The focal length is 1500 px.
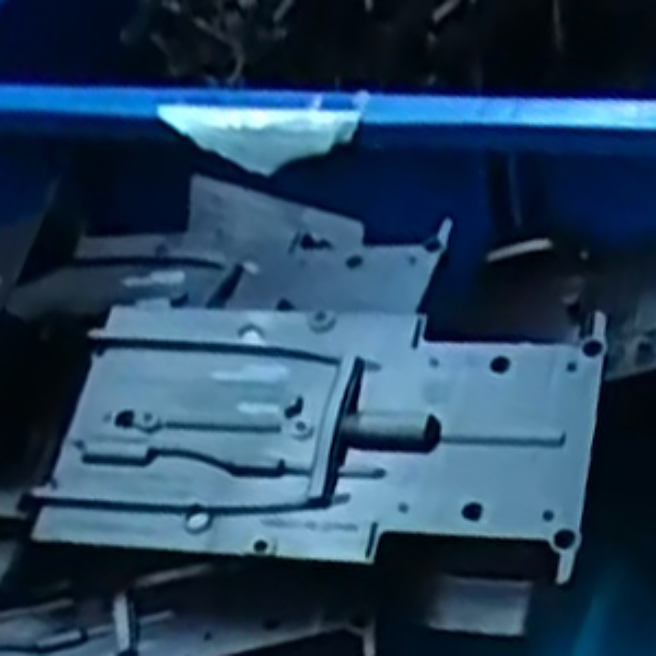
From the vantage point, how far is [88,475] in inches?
14.30

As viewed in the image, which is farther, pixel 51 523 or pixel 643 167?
pixel 643 167

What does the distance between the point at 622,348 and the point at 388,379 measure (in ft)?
0.239

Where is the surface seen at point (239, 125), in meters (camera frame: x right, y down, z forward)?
(-0.026, -0.061, 0.460)

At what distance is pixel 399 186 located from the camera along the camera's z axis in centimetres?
46.6

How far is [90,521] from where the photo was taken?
1.168ft

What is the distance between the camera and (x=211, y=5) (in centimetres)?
64.5

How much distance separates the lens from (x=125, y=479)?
35.9 centimetres

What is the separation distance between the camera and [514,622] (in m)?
0.333

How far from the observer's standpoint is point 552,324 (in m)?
0.423

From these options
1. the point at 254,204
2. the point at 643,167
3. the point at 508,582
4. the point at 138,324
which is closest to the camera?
the point at 508,582

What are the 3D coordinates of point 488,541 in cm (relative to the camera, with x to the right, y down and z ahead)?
(3.6, 4.7, 32.9)

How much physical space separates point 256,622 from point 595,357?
10.3cm

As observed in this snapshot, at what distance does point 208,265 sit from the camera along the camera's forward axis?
0.426m

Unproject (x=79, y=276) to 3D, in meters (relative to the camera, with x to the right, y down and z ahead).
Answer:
(-0.071, -0.014, 0.435)

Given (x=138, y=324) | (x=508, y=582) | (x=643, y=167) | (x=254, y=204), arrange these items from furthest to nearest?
(x=254, y=204), (x=643, y=167), (x=138, y=324), (x=508, y=582)

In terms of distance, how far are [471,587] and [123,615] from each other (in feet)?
0.288

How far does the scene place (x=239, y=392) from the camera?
0.368 meters

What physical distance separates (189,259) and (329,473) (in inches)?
4.22

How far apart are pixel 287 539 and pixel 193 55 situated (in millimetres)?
326

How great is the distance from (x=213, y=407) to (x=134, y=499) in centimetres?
3.0

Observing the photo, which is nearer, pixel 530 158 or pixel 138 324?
pixel 138 324
